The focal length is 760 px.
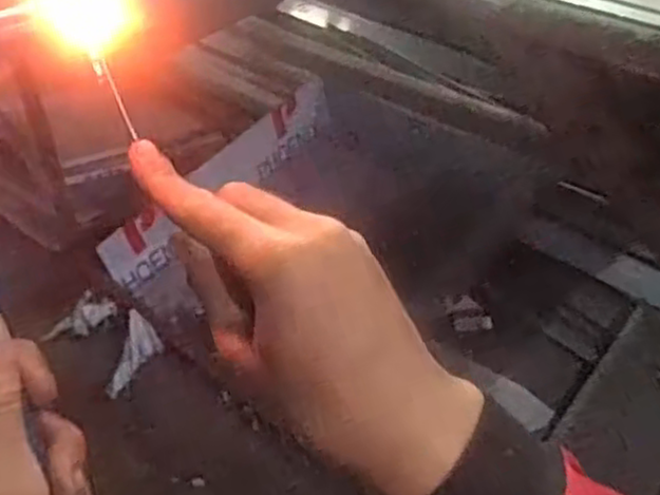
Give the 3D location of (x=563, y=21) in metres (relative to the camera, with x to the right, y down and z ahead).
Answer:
(0.124, -0.120, 0.381)

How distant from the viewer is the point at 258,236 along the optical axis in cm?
30.1

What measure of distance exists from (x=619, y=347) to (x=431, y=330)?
31.4cm

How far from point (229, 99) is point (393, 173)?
1.293ft

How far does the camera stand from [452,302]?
4.330 ft

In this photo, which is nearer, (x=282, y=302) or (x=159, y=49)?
(x=282, y=302)

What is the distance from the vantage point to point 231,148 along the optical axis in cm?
153.3

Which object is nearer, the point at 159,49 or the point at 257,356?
the point at 257,356

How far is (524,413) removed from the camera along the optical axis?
1.142 m

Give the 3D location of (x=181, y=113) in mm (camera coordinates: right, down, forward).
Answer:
(-304, -282, 1574)

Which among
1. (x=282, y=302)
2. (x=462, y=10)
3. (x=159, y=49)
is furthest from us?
(x=159, y=49)

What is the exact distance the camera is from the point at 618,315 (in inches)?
48.15

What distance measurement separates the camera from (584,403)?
1.124 meters

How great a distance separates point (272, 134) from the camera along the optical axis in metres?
1.533

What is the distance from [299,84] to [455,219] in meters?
0.431

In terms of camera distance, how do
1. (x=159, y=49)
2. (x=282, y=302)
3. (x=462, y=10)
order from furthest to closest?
1. (x=159, y=49)
2. (x=462, y=10)
3. (x=282, y=302)

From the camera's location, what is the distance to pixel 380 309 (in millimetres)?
312

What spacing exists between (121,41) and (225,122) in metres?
0.259

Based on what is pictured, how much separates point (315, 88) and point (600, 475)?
2.872 feet

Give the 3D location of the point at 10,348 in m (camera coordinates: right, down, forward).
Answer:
(-0.110, 0.033, 0.282)

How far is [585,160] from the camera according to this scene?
501mm

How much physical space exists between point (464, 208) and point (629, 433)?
464 mm

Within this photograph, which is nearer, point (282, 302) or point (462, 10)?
point (282, 302)
